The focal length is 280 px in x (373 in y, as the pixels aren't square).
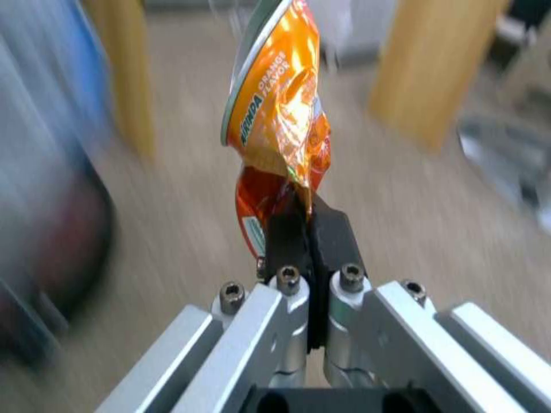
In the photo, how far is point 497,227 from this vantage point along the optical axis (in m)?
0.54

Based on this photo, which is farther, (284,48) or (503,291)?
(503,291)

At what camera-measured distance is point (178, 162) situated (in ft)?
1.44

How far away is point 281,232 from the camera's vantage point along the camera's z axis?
0.12 meters

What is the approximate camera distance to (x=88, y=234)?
32.8 cm

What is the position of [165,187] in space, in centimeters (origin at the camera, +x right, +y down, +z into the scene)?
(-16.1, -1.9, 40.3)

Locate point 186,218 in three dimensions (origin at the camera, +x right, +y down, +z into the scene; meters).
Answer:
(-0.123, 0.014, 0.382)

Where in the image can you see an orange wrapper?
[282, 115]

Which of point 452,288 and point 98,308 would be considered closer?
point 98,308

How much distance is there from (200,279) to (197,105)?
0.953 ft

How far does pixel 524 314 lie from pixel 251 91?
0.53 meters

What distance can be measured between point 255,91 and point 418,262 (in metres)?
0.41

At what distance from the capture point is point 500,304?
1.390ft

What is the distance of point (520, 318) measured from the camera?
1.369ft

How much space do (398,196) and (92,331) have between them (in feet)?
1.60

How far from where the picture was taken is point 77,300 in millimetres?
290

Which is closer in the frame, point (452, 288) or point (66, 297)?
point (66, 297)

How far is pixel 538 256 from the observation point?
511mm
